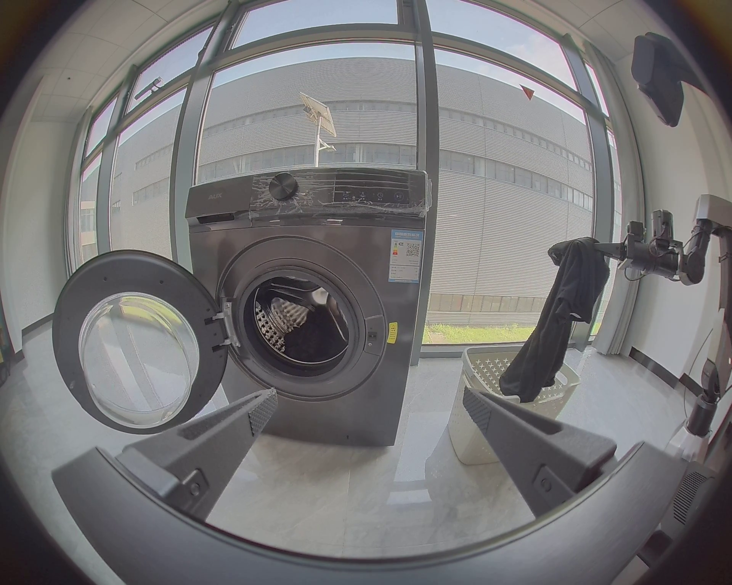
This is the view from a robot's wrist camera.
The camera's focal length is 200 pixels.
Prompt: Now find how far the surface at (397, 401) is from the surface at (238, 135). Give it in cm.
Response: 158.1 centimetres

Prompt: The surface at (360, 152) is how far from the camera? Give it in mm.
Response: 905 millimetres

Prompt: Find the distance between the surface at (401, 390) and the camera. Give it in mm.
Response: 501 millimetres

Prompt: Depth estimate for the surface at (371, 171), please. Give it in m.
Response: 0.361 metres

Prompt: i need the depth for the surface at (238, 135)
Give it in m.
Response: 0.878 metres

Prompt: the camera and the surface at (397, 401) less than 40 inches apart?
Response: yes

